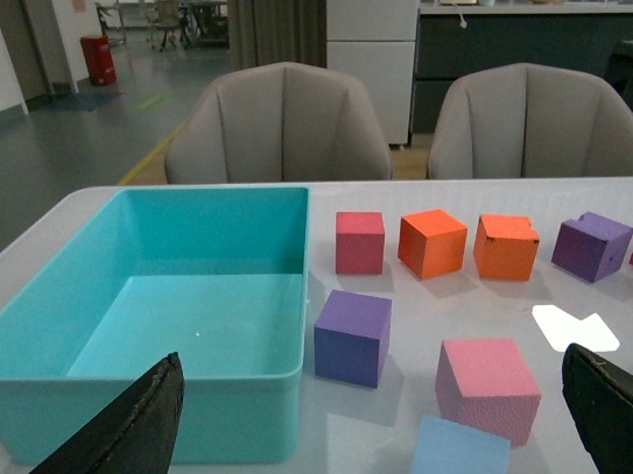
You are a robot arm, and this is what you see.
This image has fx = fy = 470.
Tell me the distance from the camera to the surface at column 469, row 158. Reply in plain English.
Relative to the camera, the surface at column 469, row 158 sits at a depth of 101.5 cm.
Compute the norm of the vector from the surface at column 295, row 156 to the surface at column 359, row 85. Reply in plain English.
Taking depth into account, the surface at column 295, row 156 and the surface at column 359, row 85 are 20.7 cm apart.
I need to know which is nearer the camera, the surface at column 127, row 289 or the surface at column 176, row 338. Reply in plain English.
Between the surface at column 127, row 289 and the surface at column 176, row 338, the one that comes first in depth is the surface at column 176, row 338.
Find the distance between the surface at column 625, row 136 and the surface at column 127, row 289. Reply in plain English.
Measured in 3D, the distance from the surface at column 625, row 136 to the surface at column 127, row 289 is 99.9 cm.
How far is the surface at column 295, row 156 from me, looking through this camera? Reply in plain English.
From the lens, the surface at column 295, row 156 is about 104.3 cm away.
